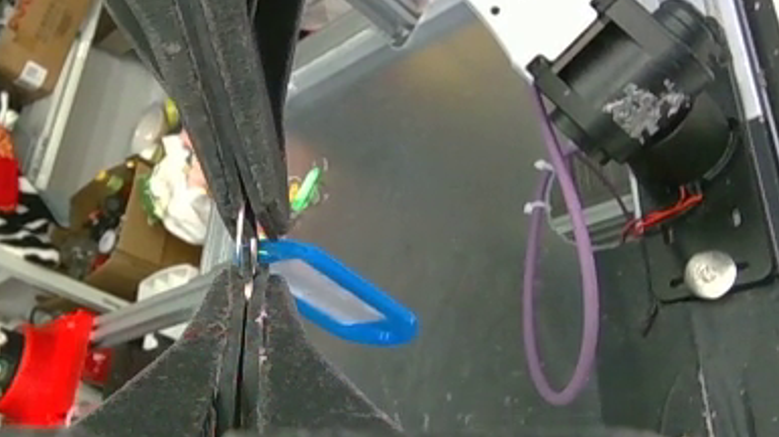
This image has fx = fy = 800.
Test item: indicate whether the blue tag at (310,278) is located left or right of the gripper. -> right
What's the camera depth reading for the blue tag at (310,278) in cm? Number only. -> 15.6
